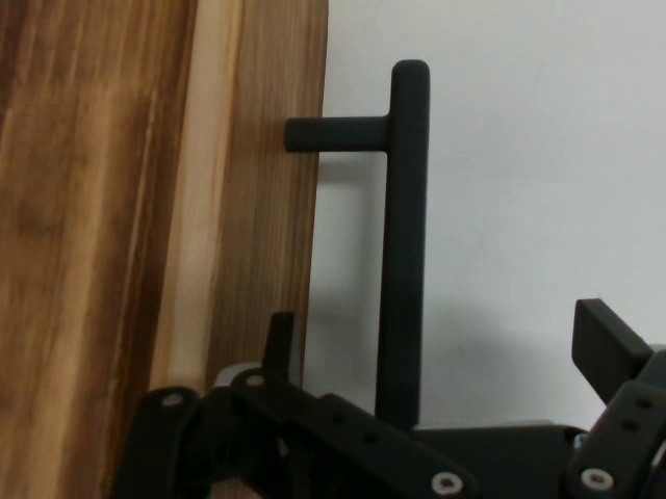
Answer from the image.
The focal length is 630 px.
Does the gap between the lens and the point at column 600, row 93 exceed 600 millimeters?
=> no
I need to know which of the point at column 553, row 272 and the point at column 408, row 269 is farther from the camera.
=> the point at column 553, row 272
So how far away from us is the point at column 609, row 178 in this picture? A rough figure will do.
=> 264 millimeters
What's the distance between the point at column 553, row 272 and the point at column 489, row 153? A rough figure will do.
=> 60 millimeters
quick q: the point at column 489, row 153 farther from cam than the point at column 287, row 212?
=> yes
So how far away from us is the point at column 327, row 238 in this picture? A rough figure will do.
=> 286 millimeters
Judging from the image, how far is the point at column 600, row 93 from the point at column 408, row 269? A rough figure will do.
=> 127 millimeters
